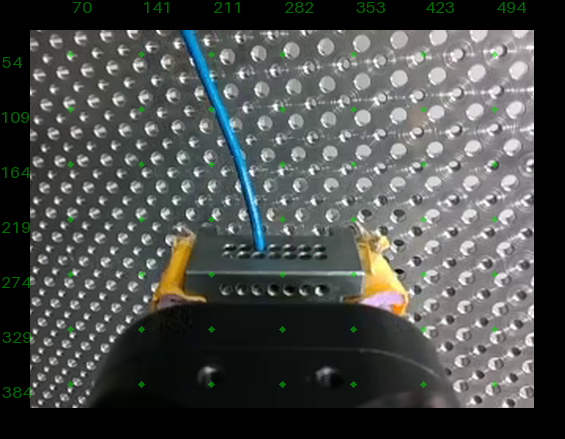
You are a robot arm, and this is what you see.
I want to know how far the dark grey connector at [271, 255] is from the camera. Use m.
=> Around 0.115 m
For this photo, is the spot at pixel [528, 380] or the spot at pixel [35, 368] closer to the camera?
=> The spot at pixel [528, 380]
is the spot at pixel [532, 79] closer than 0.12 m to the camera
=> No
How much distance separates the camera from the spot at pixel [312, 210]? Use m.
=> Around 0.304 m
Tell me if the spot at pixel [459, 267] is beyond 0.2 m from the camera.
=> Yes
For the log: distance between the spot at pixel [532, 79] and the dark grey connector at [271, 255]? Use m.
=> Around 0.206 m
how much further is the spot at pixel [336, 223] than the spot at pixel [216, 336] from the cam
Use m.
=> Around 0.224 m
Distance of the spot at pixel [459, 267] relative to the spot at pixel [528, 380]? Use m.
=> Around 0.089 m
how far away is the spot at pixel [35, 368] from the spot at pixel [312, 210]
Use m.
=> Around 0.312 m
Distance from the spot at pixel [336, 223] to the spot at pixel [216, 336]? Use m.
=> Around 0.229 m
